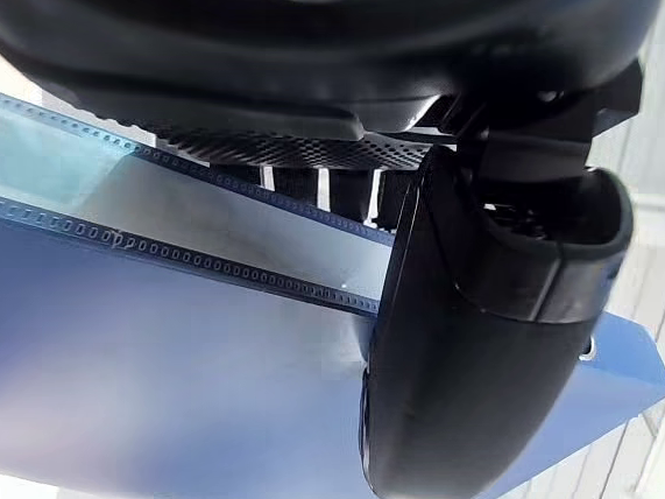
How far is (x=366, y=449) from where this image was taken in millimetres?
85

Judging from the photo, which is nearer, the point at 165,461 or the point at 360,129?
the point at 360,129

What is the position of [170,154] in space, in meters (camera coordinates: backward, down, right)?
(-0.100, -0.026, -0.044)

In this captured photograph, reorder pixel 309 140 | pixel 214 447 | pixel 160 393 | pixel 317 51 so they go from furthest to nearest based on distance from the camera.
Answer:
pixel 214 447
pixel 160 393
pixel 309 140
pixel 317 51

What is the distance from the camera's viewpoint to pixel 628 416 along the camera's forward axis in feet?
0.454

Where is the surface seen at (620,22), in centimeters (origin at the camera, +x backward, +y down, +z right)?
(-4.0, -2.7, 3.4)

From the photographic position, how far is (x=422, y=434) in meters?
0.066

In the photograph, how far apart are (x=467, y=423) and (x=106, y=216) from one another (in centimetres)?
8.8

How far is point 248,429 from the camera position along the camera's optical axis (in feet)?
0.449

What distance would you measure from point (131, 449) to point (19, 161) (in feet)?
0.391

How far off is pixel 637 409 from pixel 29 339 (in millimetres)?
217

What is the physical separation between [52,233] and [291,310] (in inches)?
2.09

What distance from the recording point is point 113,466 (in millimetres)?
156

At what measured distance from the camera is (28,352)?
104mm

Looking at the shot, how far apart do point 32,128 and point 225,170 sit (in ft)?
0.150

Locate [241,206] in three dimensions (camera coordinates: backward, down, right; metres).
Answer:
(-0.099, -0.012, -0.025)

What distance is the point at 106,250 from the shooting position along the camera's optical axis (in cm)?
7.9

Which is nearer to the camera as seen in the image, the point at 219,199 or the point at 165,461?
the point at 219,199

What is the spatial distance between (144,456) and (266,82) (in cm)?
16.4

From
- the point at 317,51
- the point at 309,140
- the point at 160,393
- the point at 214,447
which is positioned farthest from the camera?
the point at 214,447

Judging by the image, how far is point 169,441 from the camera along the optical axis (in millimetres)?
141

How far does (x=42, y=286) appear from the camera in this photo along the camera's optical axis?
0.280 feet

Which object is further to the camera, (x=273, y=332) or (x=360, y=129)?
(x=273, y=332)
